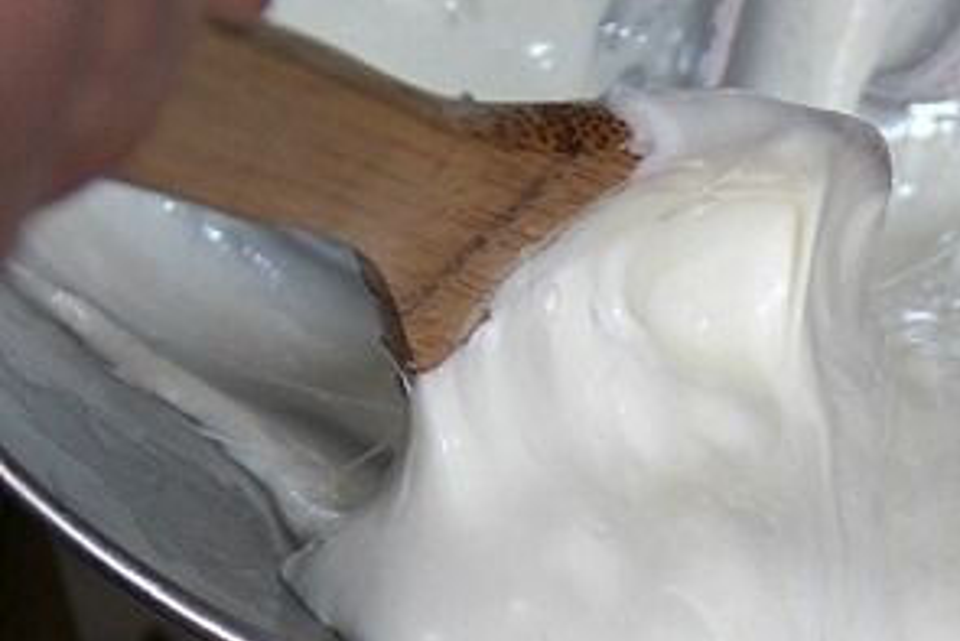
**Question:** What depth would a depth sensor at the camera report for the wooden spoon at [382, 170]? In centimetres, please. Digits only.
**Answer:** 91.5

